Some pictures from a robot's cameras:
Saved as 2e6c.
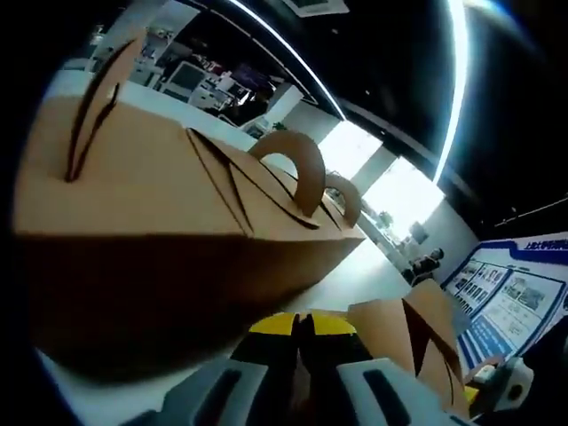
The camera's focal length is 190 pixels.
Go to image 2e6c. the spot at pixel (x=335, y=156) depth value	4.88 m
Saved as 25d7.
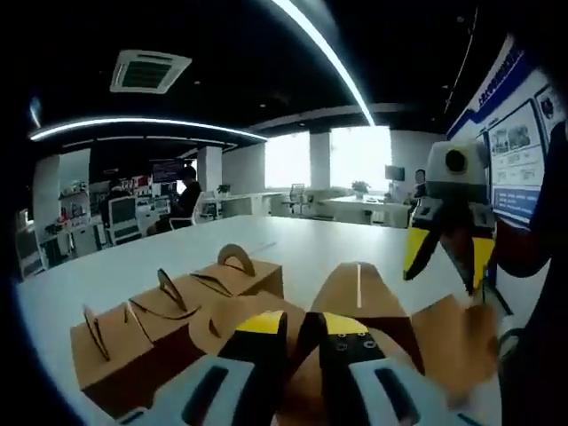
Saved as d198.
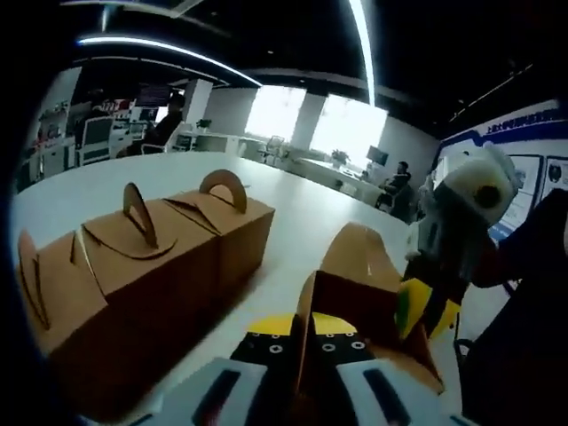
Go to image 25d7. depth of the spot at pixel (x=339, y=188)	4.63 m
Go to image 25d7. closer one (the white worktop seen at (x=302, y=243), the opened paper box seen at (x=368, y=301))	the opened paper box
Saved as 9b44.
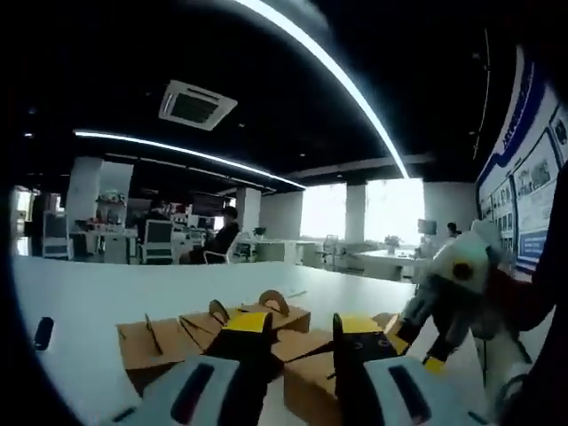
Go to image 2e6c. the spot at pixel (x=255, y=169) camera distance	0.09 m
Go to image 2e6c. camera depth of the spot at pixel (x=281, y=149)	0.10 m
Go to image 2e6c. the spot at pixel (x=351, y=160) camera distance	4.68 m
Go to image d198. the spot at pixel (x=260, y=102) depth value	4.44 m
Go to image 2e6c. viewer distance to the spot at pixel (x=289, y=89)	4.76 m
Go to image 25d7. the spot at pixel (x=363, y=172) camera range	4.37 m
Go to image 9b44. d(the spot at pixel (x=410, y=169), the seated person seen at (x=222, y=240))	4.39 m
